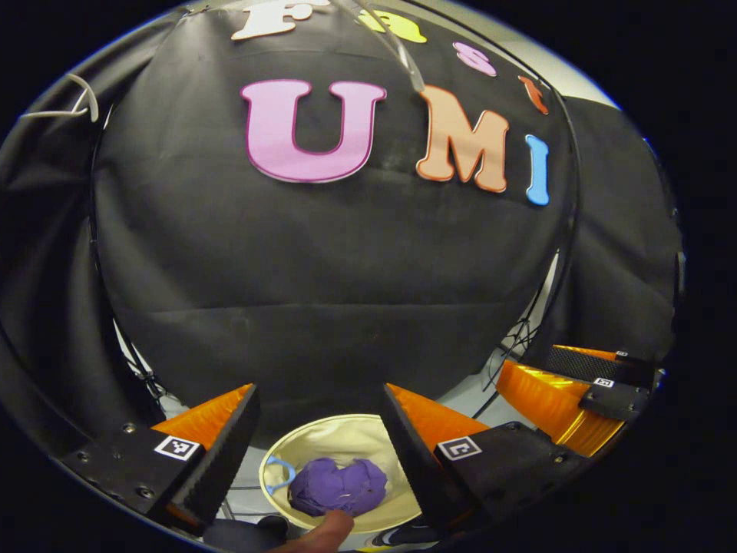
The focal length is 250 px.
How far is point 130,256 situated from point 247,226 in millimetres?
287

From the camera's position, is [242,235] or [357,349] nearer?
[242,235]

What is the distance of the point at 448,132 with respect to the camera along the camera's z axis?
444 mm

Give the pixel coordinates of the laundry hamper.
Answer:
(360, 439)

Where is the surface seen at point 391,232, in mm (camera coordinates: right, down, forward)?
(53, -108, 525)

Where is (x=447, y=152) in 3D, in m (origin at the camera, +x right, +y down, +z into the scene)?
(0.189, -0.308, 0.465)

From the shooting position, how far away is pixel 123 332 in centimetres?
37.4

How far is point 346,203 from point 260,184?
0.18m

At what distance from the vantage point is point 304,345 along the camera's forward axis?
559mm

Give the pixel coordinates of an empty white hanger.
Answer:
(94, 107)

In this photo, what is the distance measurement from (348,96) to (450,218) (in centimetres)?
38.4

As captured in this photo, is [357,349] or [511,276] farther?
[511,276]

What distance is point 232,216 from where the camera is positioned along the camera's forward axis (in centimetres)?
41.0

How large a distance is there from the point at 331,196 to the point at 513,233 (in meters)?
0.54

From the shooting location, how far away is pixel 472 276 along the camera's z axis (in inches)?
25.01

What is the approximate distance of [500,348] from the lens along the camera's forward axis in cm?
130.3

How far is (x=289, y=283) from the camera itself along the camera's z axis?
499 millimetres

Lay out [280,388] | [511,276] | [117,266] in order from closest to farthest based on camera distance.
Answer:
[117,266], [280,388], [511,276]

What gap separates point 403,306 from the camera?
60.6 cm

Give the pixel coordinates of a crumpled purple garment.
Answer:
(338, 487)
